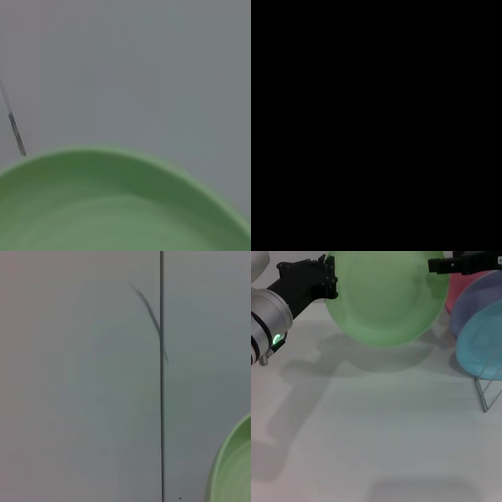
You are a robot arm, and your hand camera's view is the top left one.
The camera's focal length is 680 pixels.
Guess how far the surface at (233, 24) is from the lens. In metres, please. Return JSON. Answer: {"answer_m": 0.381}
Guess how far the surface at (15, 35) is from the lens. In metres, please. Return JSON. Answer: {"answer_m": 0.536}
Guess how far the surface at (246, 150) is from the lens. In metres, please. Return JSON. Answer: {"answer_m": 0.418}
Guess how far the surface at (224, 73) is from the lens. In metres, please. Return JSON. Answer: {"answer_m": 0.403}
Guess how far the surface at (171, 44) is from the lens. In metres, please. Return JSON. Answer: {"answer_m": 0.422}
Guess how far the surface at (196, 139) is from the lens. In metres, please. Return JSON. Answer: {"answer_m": 0.447}
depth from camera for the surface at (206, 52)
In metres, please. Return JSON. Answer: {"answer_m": 0.404}
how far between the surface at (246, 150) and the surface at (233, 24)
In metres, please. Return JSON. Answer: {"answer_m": 0.083}
